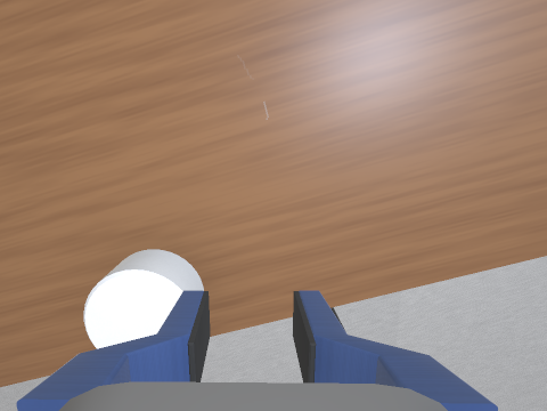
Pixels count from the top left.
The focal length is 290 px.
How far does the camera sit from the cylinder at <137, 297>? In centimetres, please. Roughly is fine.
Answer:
12 cm
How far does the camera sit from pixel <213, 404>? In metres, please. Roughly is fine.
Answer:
0.04 m
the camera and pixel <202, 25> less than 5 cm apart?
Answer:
no
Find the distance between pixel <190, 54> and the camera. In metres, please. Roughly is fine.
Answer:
0.12 m
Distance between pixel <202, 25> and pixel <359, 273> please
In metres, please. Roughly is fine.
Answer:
0.14 m
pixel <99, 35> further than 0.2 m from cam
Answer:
no
